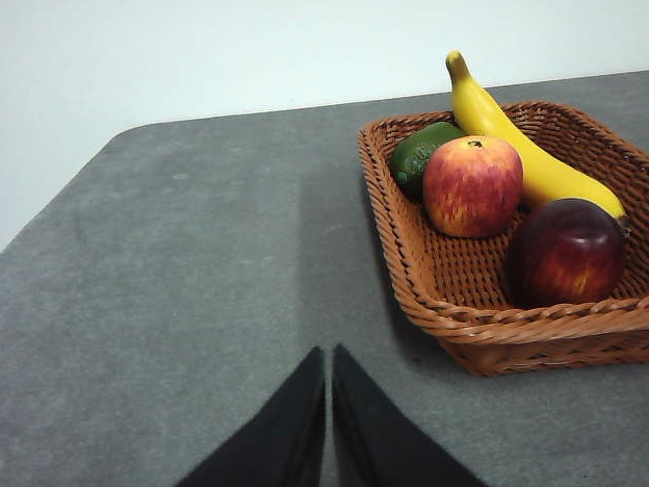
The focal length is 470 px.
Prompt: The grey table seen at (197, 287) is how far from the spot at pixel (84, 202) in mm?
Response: about 230 millimeters

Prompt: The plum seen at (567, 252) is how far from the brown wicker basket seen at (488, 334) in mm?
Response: about 73 millimeters

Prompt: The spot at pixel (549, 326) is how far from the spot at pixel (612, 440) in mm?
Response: about 64 millimeters

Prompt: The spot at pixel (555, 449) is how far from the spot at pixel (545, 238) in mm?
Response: about 107 millimeters

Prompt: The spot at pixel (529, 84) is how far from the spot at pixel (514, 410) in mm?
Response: about 587 millimeters

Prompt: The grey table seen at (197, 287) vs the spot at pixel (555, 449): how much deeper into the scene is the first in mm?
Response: about 133 millimeters

